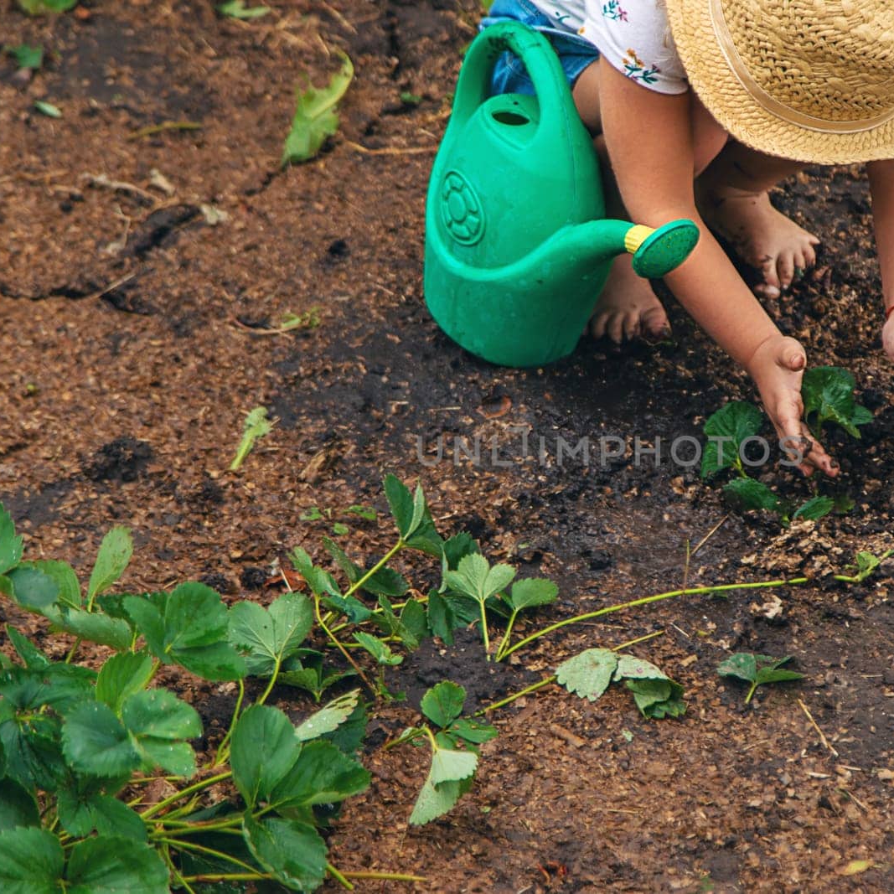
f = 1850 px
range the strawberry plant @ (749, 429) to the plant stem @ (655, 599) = 0.17 metres
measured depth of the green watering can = 1.52 metres
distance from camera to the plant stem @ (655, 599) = 1.39 metres
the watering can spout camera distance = 1.43 metres
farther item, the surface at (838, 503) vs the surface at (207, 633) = The surface at (838, 503)
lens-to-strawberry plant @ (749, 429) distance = 1.48 metres
